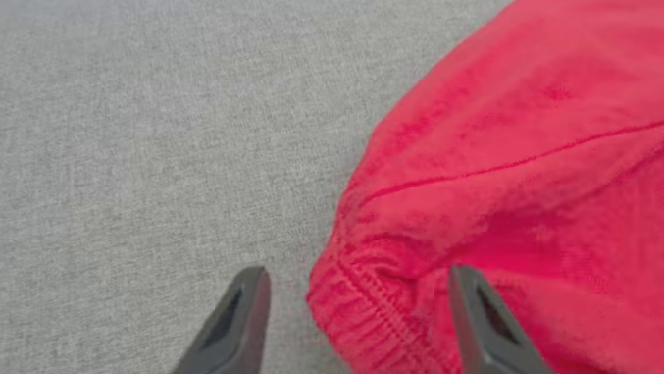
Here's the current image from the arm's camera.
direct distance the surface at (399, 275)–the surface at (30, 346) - 128mm.
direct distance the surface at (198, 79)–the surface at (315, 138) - 66mm.
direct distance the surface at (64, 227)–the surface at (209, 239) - 57mm.
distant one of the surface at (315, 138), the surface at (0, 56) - The surface at (0, 56).
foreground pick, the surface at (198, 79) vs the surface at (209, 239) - The surface at (209, 239).
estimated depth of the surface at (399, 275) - 120mm.
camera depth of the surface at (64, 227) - 187mm.
